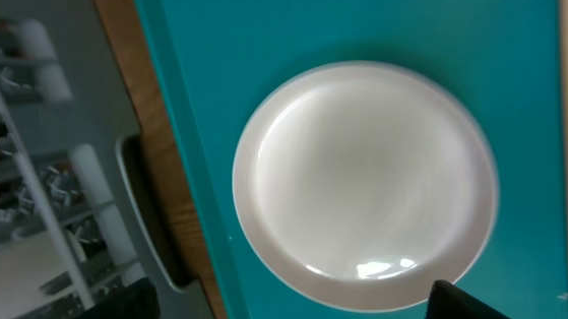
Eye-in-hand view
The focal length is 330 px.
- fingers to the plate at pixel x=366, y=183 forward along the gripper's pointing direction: 15.3 centimetres.
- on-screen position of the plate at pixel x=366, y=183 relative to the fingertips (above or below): Above.
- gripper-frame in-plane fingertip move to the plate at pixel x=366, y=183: 5.5 centimetres right / 3.7 centimetres down.
